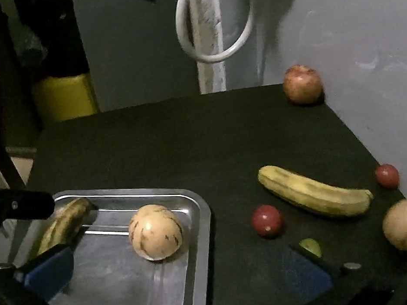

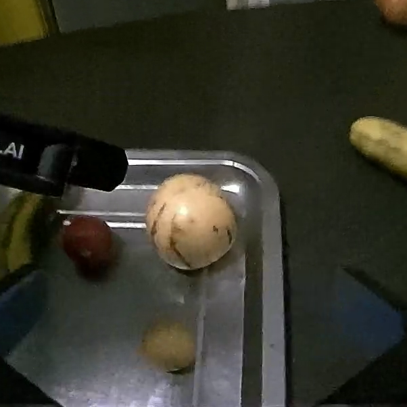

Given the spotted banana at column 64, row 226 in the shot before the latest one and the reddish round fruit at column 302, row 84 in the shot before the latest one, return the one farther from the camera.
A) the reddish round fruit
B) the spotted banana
A
